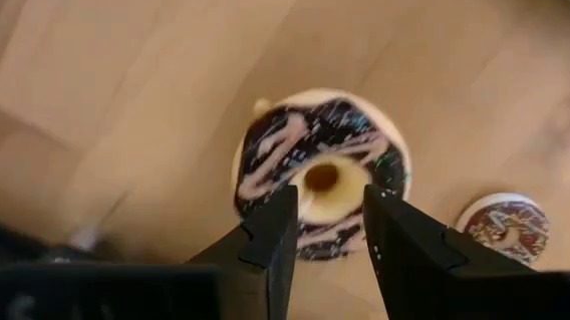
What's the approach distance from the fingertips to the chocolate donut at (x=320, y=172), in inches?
1.4

